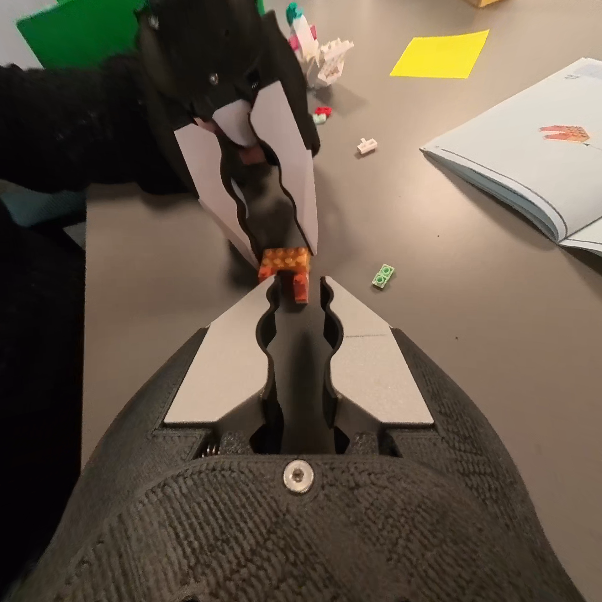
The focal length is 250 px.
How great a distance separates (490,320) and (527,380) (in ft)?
0.114

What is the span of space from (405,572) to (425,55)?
0.412 m

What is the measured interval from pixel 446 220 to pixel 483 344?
0.092 metres

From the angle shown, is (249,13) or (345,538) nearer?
(345,538)

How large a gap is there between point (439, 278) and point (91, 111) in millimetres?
336

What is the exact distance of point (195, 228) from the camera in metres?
0.230

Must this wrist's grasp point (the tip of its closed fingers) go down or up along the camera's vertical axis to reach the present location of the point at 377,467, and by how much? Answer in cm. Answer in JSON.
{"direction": "down", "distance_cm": 4.7}

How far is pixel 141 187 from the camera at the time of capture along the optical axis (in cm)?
26.7

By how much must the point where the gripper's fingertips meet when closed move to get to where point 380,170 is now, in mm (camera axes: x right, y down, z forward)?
(69, -99, 63)

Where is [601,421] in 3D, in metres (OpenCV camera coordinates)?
(0.140, 0.056, 0.118)

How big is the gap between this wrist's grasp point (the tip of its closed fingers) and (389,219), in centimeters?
9.2

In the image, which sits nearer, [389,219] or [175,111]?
[175,111]

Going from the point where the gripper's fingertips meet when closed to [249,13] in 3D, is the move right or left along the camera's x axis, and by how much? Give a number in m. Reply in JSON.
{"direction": "left", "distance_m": 0.028}

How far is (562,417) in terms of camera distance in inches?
4.78

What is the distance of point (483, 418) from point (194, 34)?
0.221m

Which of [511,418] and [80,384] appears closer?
[511,418]

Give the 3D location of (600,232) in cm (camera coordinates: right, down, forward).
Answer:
(17.7, -4.1, 15.0)

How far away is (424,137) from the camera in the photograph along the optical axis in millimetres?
223

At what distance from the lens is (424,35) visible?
11.65 inches

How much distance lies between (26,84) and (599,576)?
0.496m

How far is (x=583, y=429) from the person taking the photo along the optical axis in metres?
0.118

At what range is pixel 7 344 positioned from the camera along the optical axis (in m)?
0.187

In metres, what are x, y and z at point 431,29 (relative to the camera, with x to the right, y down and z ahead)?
(0.155, -0.323, 0.300)

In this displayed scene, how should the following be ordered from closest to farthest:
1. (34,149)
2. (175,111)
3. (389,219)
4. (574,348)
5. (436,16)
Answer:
(574,348) < (175,111) < (389,219) < (34,149) < (436,16)

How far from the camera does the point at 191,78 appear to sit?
0.147 m

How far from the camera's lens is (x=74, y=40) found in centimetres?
29.7

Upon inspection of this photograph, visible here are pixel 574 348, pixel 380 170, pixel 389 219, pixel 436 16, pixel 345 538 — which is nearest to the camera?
pixel 345 538
